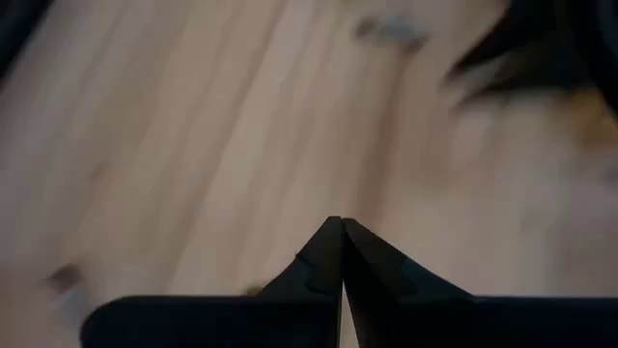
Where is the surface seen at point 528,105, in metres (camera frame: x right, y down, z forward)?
(0.263, -0.086, 0.374)

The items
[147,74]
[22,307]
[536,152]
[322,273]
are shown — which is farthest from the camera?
[536,152]

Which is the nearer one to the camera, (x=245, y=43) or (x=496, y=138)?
(x=245, y=43)

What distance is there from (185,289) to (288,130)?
0.451 ft

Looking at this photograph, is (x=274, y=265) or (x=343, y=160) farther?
(x=343, y=160)

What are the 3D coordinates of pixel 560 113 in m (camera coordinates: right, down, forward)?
(0.320, -0.082, 0.397)

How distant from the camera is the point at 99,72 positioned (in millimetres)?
205

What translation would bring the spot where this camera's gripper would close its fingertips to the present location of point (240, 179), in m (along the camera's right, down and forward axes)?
(-0.062, -0.018, 0.124)

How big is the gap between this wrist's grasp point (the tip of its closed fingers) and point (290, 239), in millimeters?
139

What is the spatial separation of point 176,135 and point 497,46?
8.54 inches

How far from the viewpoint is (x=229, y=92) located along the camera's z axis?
0.776 ft

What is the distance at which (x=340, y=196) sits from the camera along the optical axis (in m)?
0.26

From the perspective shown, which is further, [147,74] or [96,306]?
[147,74]

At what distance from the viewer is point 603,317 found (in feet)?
0.11

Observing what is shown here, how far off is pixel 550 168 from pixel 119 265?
458mm

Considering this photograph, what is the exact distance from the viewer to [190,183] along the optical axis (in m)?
0.22

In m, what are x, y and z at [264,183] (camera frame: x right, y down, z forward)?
(-0.036, 0.004, 0.240)

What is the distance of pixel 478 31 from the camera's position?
0.35 meters

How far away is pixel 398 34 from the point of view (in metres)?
0.31

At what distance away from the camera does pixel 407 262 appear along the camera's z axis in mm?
72

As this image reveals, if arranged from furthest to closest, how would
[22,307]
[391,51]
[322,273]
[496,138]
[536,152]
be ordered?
[536,152] > [496,138] > [391,51] > [22,307] > [322,273]

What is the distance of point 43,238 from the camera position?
0.18 meters

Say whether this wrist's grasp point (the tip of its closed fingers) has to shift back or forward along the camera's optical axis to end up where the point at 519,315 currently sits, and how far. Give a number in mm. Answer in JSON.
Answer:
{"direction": "back", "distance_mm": 76}

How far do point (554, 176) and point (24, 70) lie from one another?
0.52 m

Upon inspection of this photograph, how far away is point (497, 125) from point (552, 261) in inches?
6.84

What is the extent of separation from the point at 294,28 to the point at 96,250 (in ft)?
0.73

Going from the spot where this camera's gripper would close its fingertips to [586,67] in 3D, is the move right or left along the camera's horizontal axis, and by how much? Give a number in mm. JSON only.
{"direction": "right", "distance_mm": 127}
